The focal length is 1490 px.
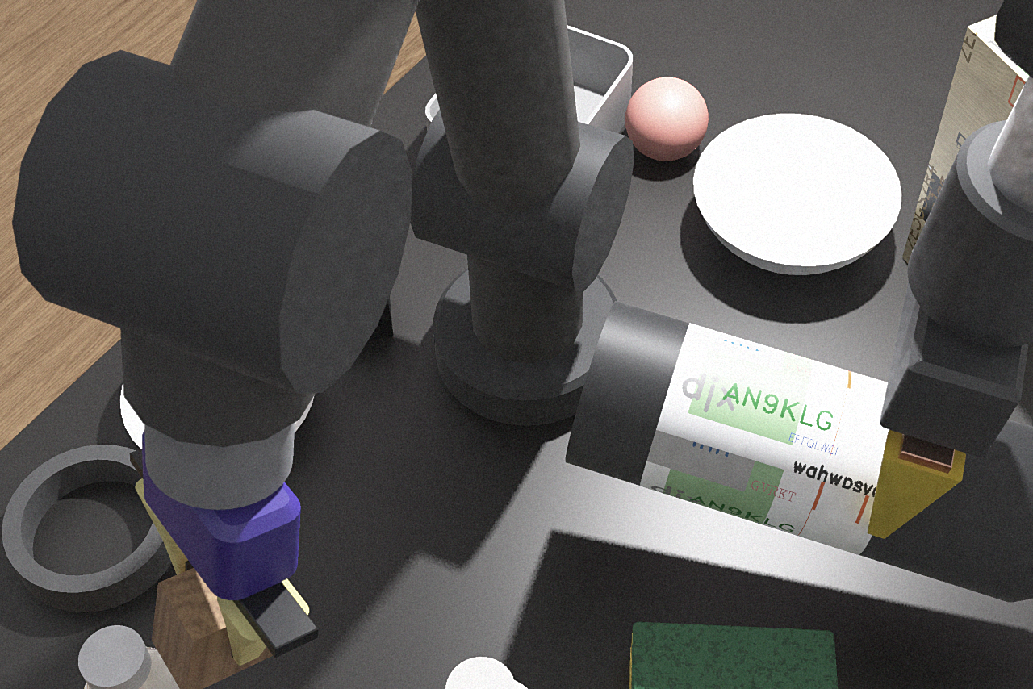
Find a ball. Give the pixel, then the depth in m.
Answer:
[667, 119], 0.994 m

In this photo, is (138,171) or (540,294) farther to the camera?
(540,294)

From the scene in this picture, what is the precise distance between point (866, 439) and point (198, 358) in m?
0.361

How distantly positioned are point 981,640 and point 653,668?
0.624 feet

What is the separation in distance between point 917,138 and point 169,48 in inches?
64.57

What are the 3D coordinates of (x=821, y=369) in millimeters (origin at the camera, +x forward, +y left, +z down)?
(745, -153, 12)

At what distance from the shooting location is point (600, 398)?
2.399ft

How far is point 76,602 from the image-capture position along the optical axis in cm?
83.1

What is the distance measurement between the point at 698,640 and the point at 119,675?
0.295 m

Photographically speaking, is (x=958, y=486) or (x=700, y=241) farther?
(x=700, y=241)

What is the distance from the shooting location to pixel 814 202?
3.299 feet

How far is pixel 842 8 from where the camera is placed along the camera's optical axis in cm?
112.7

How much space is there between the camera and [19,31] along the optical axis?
2.444 m

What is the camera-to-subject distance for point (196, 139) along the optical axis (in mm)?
452

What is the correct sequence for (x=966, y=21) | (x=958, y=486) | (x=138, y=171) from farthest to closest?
1. (x=966, y=21)
2. (x=958, y=486)
3. (x=138, y=171)

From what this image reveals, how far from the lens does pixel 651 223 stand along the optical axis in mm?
1003

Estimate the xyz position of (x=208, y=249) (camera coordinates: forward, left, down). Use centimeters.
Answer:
(44.3, 9.2, -2.8)

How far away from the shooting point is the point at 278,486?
0.549 meters
